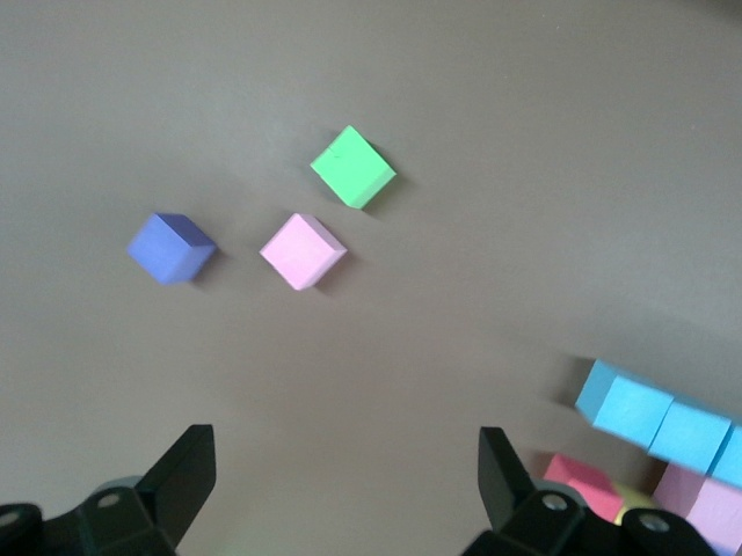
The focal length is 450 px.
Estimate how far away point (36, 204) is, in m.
0.596
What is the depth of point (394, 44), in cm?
50.8
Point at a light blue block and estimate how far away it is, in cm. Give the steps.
Position in the image: (691, 433)
Endpoints: (677, 463), (705, 407)
Size in pixels = sqrt((705 - 677)^2 + (463 - 407)^2) = 63 px
Physical size ≈ 6.3 cm
Depth = focal length * physical size / size in pixels = 450 * 6.3 / 63 = 45.0 cm
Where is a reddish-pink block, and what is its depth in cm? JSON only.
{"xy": [570, 472], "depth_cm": 49.7}
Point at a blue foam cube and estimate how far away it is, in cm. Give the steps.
Position in the image: (622, 404)
Endpoints: (610, 432), (635, 375)
Size in pixels = sqrt((635 - 610)^2 + (432 - 375)^2) = 62 px
Physical size ≈ 6.5 cm
Depth = focal length * physical size / size in pixels = 450 * 6.5 / 62 = 47.2 cm
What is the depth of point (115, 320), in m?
0.599
